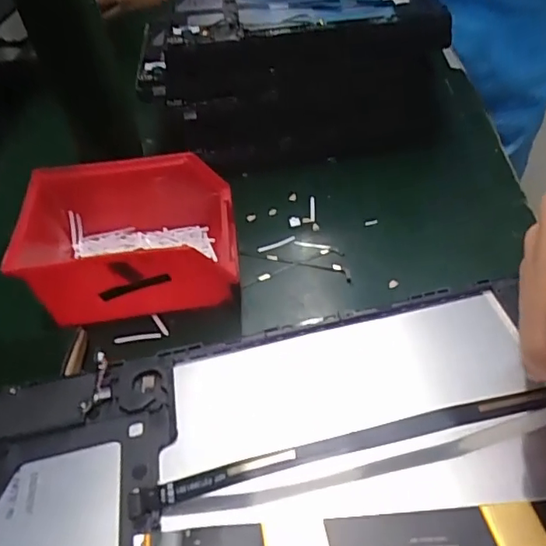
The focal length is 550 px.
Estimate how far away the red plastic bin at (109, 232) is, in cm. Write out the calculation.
Opposite edges: (1, 263), (239, 263)
Real size ≈ 17.6 cm
Apparent size = 239 − 1 = 238 px
Distance from the camera = focal length × real size ÷ apparent size = 550 × 17.6 ÷ 238 = 40.7 cm
